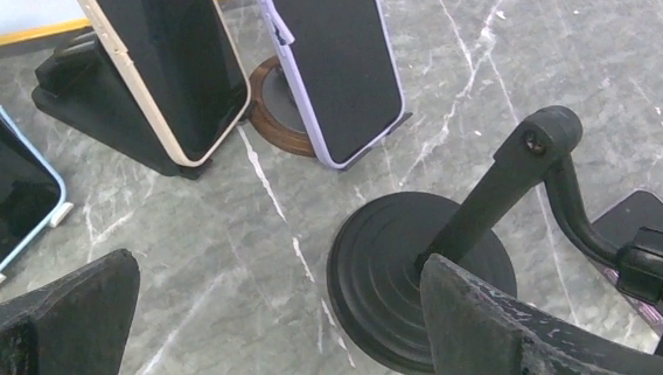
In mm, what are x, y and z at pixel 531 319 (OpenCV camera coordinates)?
(37, 25, 96)

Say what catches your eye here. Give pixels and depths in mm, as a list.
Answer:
- stand (403, 270): 292 mm

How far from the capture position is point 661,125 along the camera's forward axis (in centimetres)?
41.5

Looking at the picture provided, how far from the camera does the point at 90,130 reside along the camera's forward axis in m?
0.315

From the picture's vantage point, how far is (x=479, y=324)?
0.102 m

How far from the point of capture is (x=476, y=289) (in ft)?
0.363

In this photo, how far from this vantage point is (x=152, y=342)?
261 millimetres

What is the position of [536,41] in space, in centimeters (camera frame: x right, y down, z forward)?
(17.4, -12.4, 44.4)

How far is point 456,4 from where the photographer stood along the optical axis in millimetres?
453

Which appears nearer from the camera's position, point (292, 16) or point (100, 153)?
point (292, 16)

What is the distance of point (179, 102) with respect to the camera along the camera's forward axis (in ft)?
0.892

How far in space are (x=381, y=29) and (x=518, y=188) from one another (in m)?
0.159

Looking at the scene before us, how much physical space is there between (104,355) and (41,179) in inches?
7.18

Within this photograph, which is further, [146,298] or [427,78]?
[427,78]

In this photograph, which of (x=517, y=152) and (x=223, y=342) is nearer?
(x=517, y=152)

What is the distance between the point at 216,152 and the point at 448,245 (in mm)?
163

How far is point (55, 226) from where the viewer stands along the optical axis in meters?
0.272

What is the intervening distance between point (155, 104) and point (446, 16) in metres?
0.283
